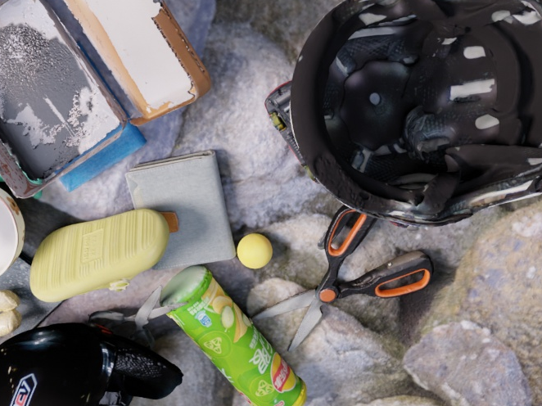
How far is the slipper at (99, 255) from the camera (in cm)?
83.8
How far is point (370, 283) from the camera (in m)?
0.88
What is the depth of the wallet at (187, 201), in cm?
84.8
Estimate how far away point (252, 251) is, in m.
0.84
